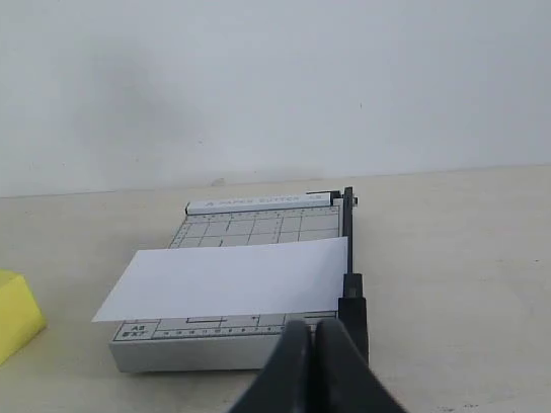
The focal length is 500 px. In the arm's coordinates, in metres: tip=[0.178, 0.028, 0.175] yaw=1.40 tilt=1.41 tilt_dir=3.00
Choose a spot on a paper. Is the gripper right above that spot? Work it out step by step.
Paper: pixel (282, 277)
Where the gripper would land: below the image
Gap right in the image ≈ -0.047 m
Gap up in the image ≈ 0.263 m
Image right, in the arm's axes = (cos(yaw), sin(yaw)) = (cos(1.40), sin(1.40)) = (0.170, 0.985)
Image up, in the arm's axes = (-sin(yaw), cos(yaw)) = (-0.985, 0.170)
Move = gap right · image right + gap up · image up = -0.047 · (0.170, 0.985) + 0.263 · (-0.985, 0.170) = (-0.267, -0.002) m
Target = tip + move = (0.178, 0.028) + (-0.267, -0.002) = (-0.089, 0.026) m
Length of the move = √((-0.267)² + (-0.002)²) = 0.267 m
Lined up (within 0.02 m)? 0.267 ≥ 0.02, so no
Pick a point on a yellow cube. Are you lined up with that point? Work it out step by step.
Yellow cube: pixel (18, 319)
Where the gripper would land: below the image
Gap right in the image ≈ -0.283 m
Gap up in the image ≈ 0.257 m
Image right, in the arm's axes = (cos(yaw), sin(yaw)) = (cos(1.40), sin(1.40)) = (0.170, 0.985)
Image up, in the arm's axes = (-sin(yaw), cos(yaw)) = (-0.985, 0.170)
Move = gap right · image right + gap up · image up = -0.283 · (0.170, 0.985) + 0.257 · (-0.985, 0.170) = (-0.301, -0.235) m
Target = tip + move = (0.178, 0.028) + (-0.301, -0.235) = (-0.123, -0.207) m
Length of the move = √((-0.301)² + (-0.235)²) = 0.382 m
Lined up (within 0.02 m)? 0.382 ≥ 0.02, so no
